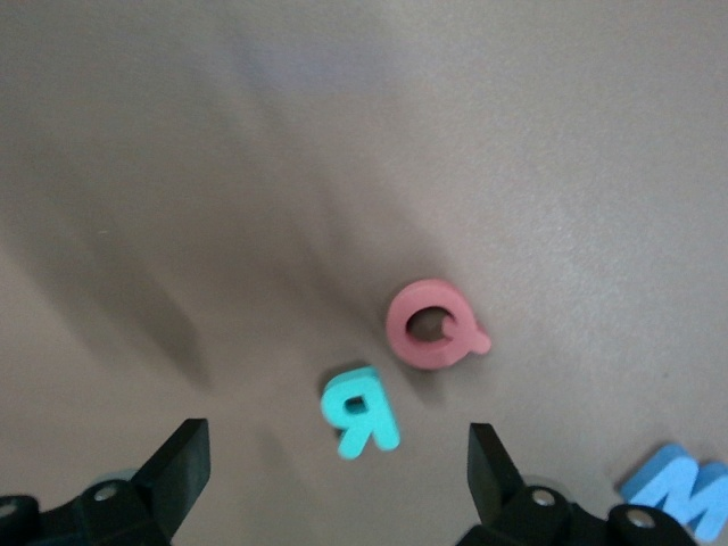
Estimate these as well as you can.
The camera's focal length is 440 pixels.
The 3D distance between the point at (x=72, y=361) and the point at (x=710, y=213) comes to 24.9 centimetres.
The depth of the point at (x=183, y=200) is 16.1 centimetres.
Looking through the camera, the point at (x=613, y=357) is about 16.5 centimetres away.
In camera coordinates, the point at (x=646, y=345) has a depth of 16.3 centimetres.
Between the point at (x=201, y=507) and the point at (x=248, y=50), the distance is 19.2 centimetres.
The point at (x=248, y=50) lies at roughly 14.5 centimetres from the camera.
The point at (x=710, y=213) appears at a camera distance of 14.8 centimetres.
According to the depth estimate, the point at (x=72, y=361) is 18.3 centimetres from the camera.
